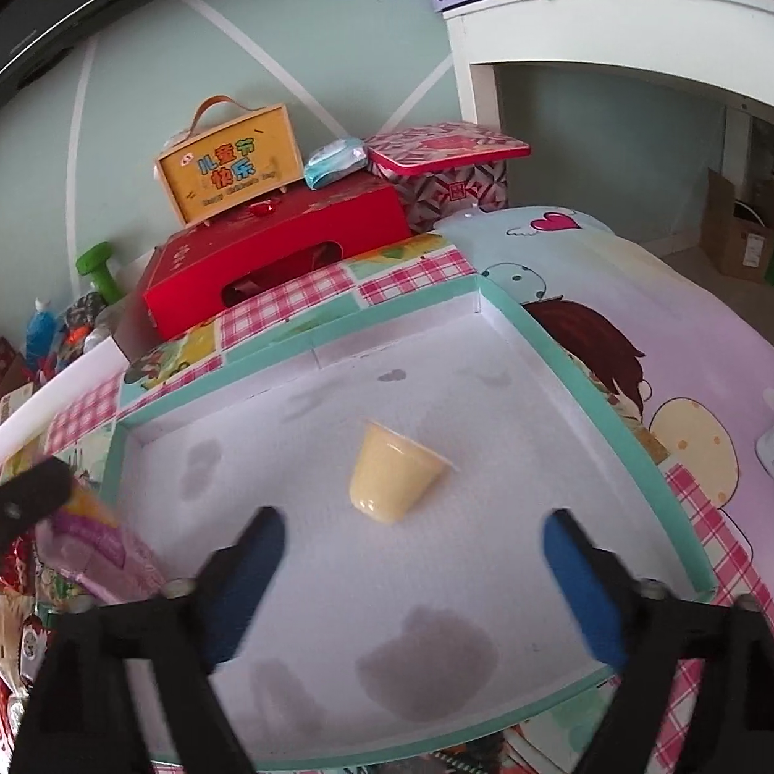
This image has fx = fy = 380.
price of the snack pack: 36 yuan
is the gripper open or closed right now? the gripper is open.
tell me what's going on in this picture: a gripper is held over a shallow white tray with a teal rim that has a small pale yellow cup-shaped item in it, with colorful boxes and cartoon-print fabric around it.
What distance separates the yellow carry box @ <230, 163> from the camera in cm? Around 42.0 cm.
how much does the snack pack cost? 36 yuan
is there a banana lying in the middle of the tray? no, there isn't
